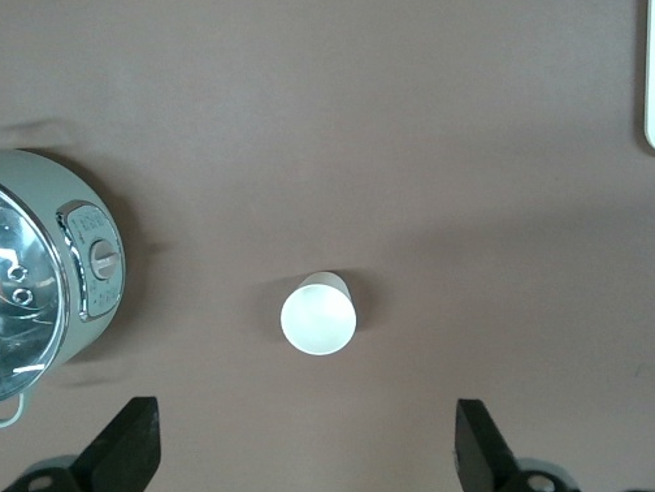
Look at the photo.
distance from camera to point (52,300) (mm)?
Maybe 561 mm.
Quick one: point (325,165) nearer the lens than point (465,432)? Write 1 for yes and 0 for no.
0
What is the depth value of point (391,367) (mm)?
Its depth is about 615 mm.
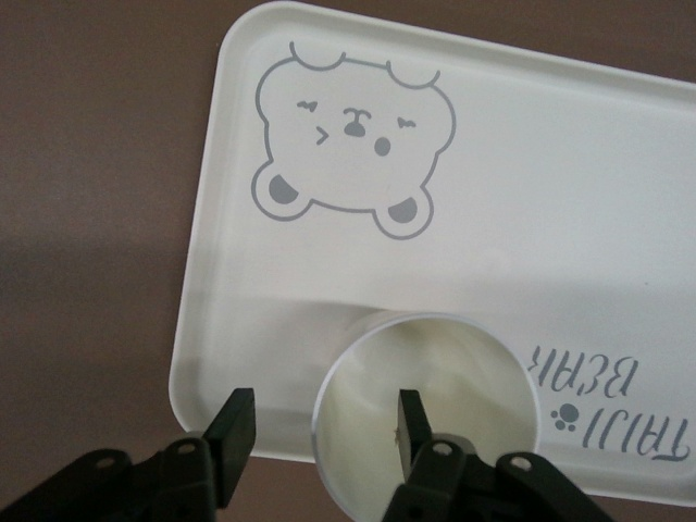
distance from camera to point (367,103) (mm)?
Maybe 216 mm.
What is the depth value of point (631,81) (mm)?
Its depth is about 219 mm.
